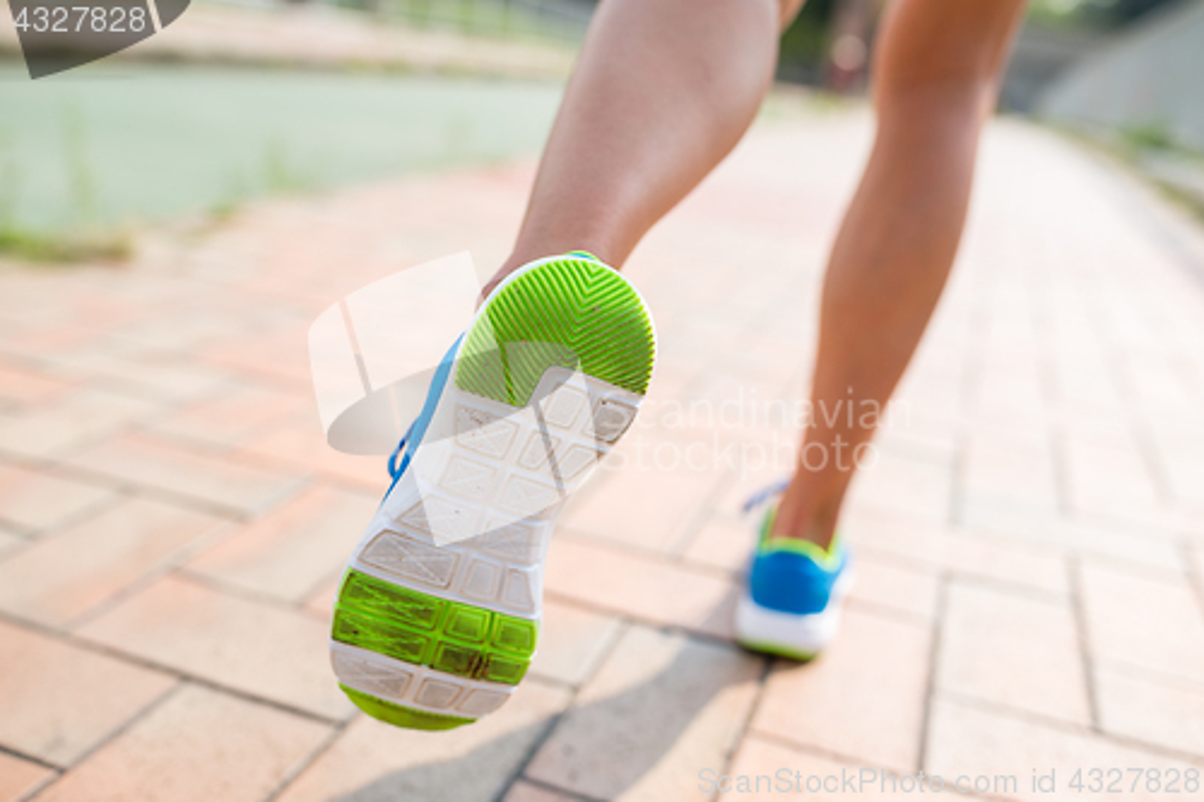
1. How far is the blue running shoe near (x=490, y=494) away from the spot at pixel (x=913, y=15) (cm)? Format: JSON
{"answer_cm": 44.4}
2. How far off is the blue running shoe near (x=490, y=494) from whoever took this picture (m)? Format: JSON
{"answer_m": 0.780}
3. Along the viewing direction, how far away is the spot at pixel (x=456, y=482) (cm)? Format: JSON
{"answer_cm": 78.0}
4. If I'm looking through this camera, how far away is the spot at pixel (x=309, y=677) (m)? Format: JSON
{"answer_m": 0.995}
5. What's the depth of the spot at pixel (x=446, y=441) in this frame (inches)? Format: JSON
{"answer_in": 30.6}
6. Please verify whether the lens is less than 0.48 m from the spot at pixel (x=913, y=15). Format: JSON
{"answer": false}
